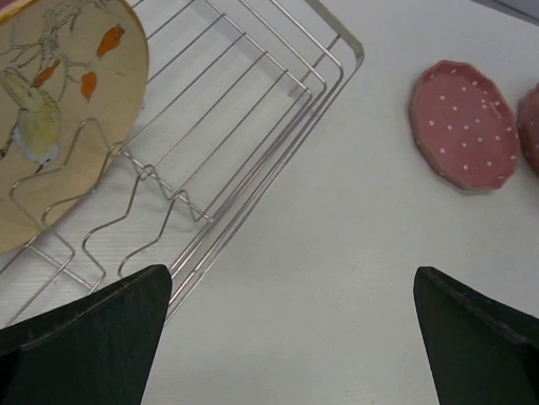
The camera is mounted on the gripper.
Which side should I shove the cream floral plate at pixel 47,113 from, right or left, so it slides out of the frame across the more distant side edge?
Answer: left
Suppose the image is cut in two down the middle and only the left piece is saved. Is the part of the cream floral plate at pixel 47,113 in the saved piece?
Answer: yes
